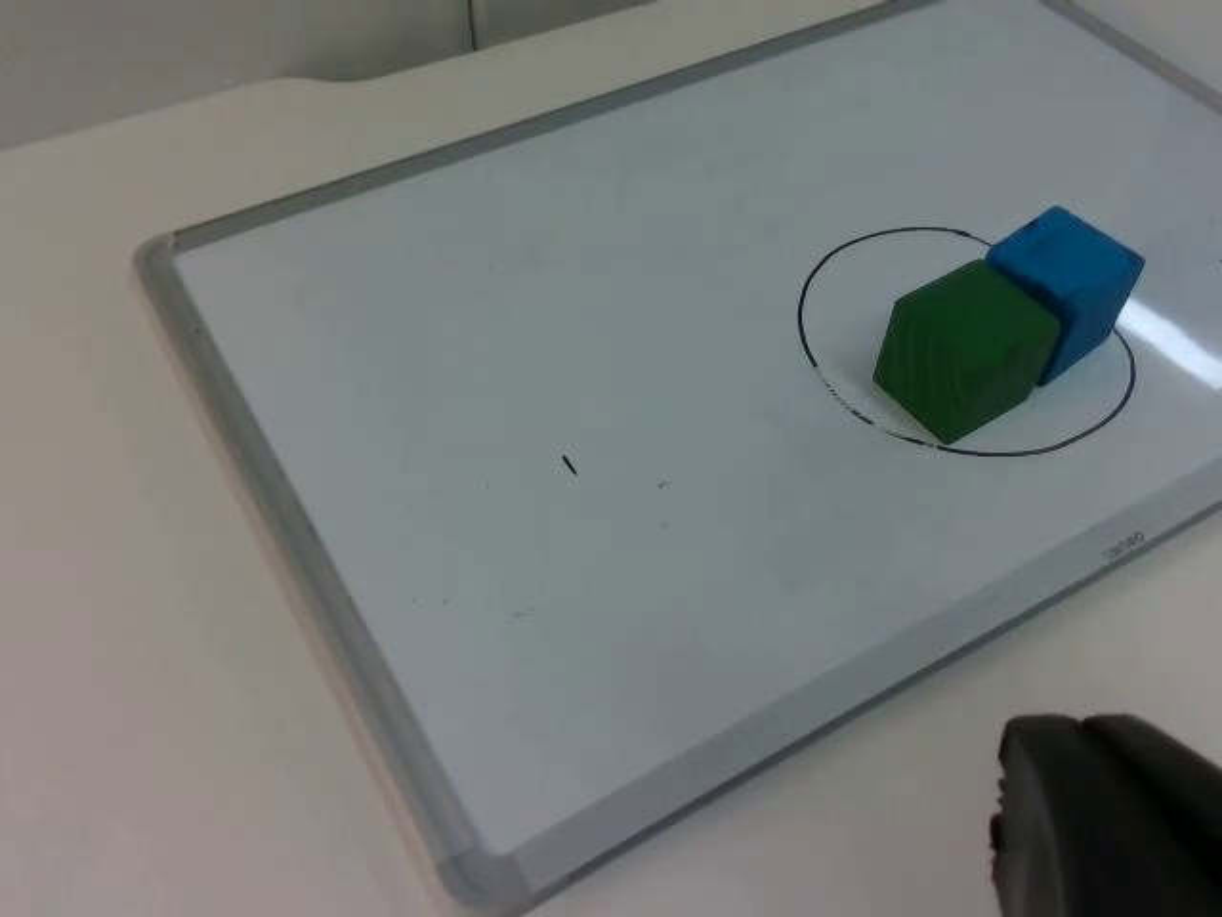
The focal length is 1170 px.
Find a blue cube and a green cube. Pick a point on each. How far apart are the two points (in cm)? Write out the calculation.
Blue cube: at (1068, 277), depth ~ 50.4 cm
Green cube: at (963, 346), depth ~ 48.0 cm
Gap across the image ~ 6.0 cm
Depth gap = 50.4 - 48.0 = 2.4 cm
Straight-line distance = sqrt(gap across the image**2 + depth gap**2) = sqrt(6.0**2 + 2.4**2) = 6.5 cm
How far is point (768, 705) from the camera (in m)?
0.429
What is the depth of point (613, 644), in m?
0.446
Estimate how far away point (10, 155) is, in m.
0.654
